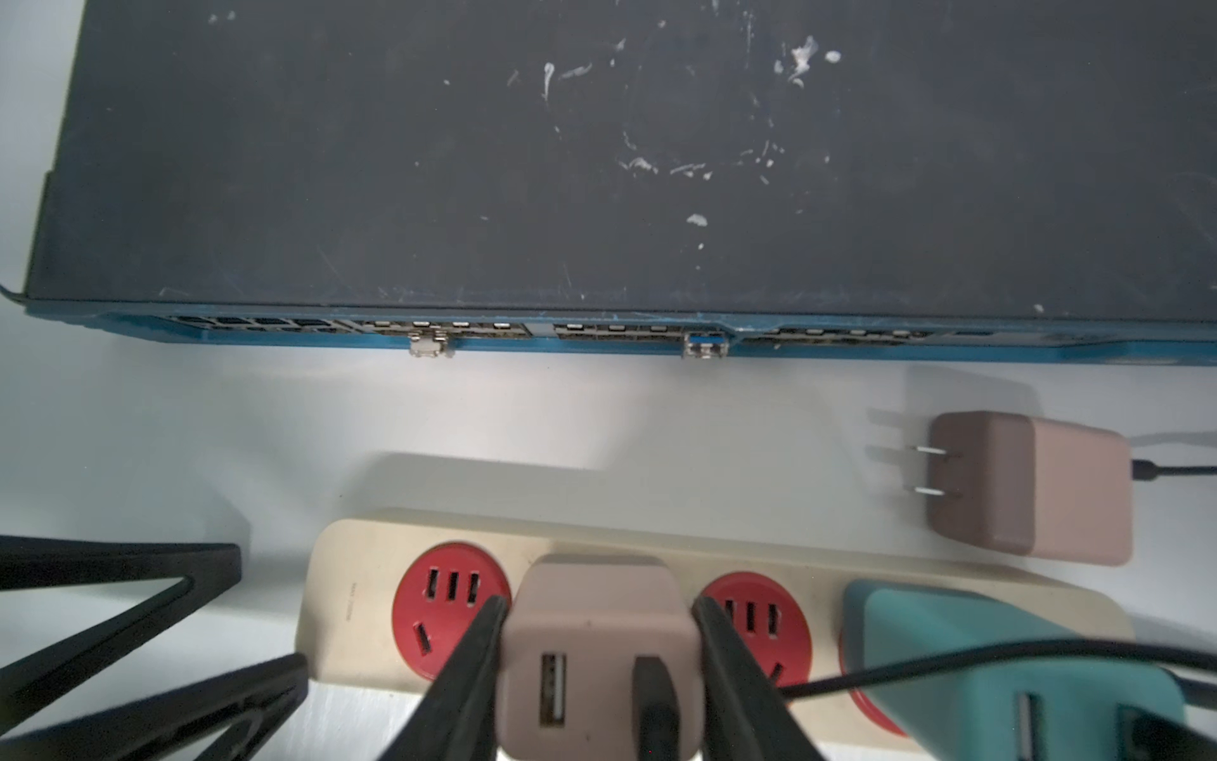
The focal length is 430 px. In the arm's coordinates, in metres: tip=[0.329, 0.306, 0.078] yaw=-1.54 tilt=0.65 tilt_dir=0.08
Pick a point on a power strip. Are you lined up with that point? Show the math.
Power strip: at (365, 550)
Spot straight below the gripper: (600, 618)
Error right in the image ≈ -0.076 m
Error up in the image ≈ 0.005 m
Image right, in the arm's axes = (cos(yaw), sin(yaw)) = (cos(-1.54), sin(-1.54)) = (0.031, -1.000)
Image up, in the arm's axes = (-sin(yaw), cos(yaw)) = (1.000, 0.031)
Move = error right × image right + error up × image up = -0.076 × (0.031, -1.000) + 0.005 × (1.000, 0.031) = (0.003, 0.076) m
Target = tip + move = (0.329, 0.306) + (0.003, 0.076) = (0.332, 0.382) m
Length of the move = √(0.003² + 0.076²) = 0.076 m
Lined up (within 0.02 m)? 0.076 ≥ 0.02, so no
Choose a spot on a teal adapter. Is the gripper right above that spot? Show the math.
Teal adapter: at (1037, 709)
Spot straight below the gripper: (600, 618)
Error right in the image ≈ 0.083 m
Error up in the image ≈ -0.010 m
Image right, in the arm's axes = (cos(yaw), sin(yaw)) = (cos(-1.54), sin(-1.54)) = (0.031, -1.000)
Image up, in the arm's axes = (-sin(yaw), cos(yaw)) = (1.000, 0.031)
Move = error right × image right + error up × image up = 0.083 × (0.031, -1.000) + (-0.010) × (1.000, 0.031) = (-0.007, -0.083) m
Target = tip + move = (0.329, 0.306) + (-0.007, -0.083) = (0.322, 0.223) m
Length of the move = √((-0.007)² + (-0.083)²) = 0.083 m
Lined up (within 0.02 m)? 0.083 ≥ 0.02, so no
